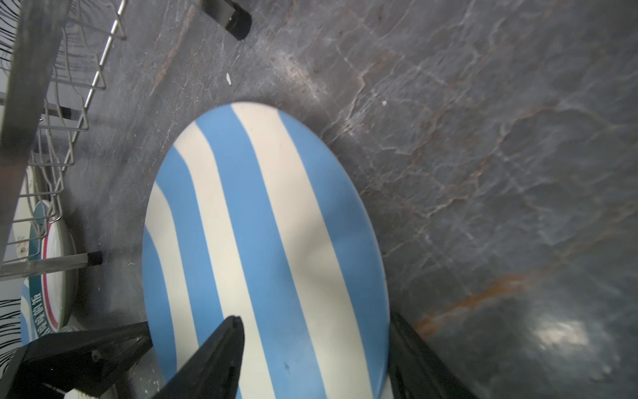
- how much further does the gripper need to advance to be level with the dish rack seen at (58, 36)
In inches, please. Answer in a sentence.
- Only counting the approach direction, the dish rack seen at (58, 36) is forward of the fingertip plane by 2.4 in.
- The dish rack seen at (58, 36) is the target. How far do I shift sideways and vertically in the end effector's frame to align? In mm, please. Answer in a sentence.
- The sideways and vertical offset from the gripper's axis to the dish rack seen at (58, 36) is 113 mm left and 104 mm up.
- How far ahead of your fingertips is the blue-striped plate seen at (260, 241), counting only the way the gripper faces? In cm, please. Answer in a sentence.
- In the gripper's forward direction, the gap from the tips to the blue-striped plate seen at (260, 241) measures 4.1 cm.
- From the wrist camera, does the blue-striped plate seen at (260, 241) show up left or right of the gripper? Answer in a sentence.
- Horizontally, the blue-striped plate seen at (260, 241) is offset from the gripper to the left.
